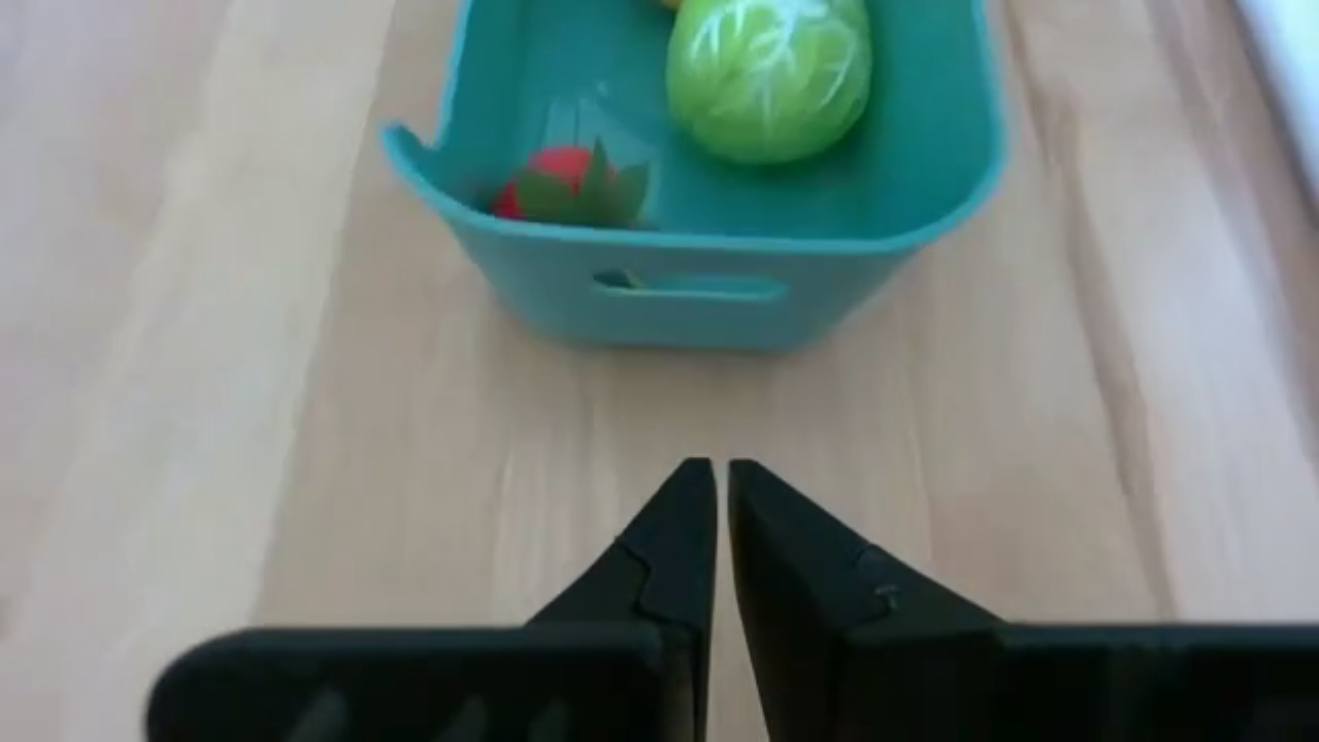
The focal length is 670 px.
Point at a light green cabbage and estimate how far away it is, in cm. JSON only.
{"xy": [771, 62], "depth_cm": 13.9}
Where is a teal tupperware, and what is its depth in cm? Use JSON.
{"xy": [547, 52], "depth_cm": 18.3}
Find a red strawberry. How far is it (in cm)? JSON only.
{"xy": [565, 192], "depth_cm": 14.1}
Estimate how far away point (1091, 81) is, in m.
0.193
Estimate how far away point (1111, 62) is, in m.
0.196
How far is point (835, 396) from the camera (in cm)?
15.2
